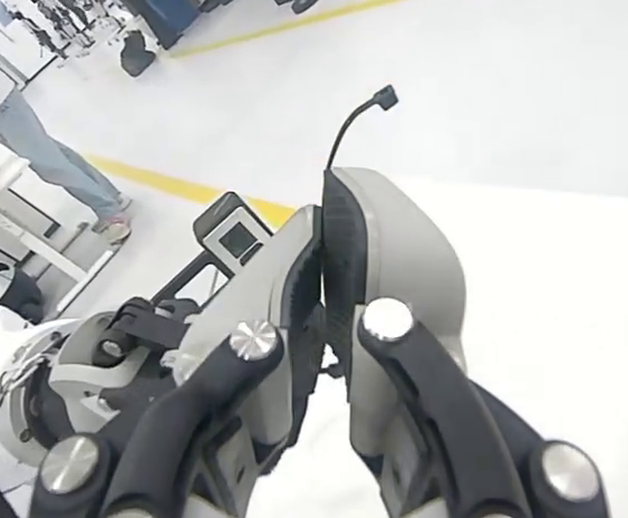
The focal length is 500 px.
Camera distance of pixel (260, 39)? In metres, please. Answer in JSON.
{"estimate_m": 3.6}

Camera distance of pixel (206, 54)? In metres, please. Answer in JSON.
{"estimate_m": 4.2}

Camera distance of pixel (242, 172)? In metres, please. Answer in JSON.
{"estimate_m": 2.5}

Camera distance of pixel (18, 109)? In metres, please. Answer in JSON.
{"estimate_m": 2.3}

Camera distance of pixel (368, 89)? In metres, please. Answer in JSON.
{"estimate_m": 2.2}

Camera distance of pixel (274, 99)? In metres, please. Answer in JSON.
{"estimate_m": 2.8}

